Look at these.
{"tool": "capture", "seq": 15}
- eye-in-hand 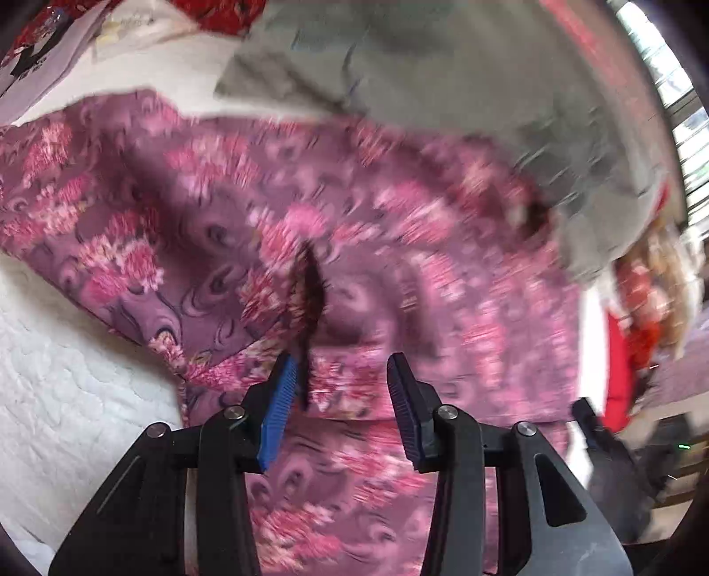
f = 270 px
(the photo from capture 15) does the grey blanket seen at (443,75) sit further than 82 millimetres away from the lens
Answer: Yes.
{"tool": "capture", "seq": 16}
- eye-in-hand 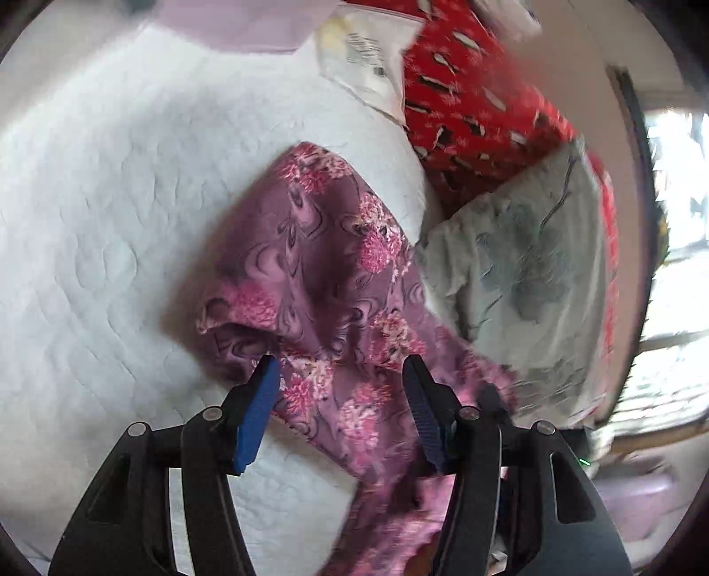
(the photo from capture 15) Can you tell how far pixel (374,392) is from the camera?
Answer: 136 millimetres.
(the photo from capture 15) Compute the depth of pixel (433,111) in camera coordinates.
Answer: 201 millimetres.
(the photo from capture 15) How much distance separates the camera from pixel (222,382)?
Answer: 117 millimetres.
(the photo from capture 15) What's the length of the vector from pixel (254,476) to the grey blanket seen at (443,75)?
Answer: 331 millimetres.
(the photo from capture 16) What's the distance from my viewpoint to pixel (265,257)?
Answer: 115 millimetres.
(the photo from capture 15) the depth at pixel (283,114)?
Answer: 182 millimetres.
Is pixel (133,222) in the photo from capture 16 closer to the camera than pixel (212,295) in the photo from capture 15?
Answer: Yes.
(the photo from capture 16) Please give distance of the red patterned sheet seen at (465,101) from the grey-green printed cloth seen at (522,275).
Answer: 248 millimetres.
